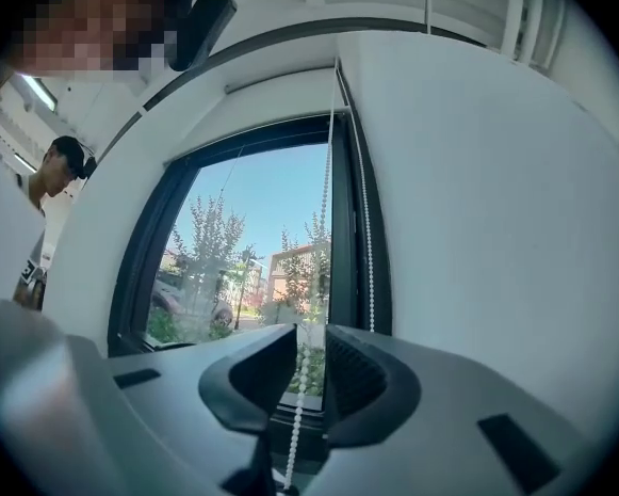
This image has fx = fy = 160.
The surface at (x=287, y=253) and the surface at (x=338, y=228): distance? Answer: 13.3 centimetres.
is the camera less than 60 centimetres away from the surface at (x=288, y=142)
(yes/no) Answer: Yes.
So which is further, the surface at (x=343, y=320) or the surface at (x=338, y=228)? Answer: The surface at (x=338, y=228).
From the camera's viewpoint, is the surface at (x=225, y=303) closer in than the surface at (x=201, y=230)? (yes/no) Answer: Yes.
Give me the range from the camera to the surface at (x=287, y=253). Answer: 35.9 centimetres.
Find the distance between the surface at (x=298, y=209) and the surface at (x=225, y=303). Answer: 29.0 centimetres.
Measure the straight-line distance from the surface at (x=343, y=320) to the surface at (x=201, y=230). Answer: 45.3 centimetres.
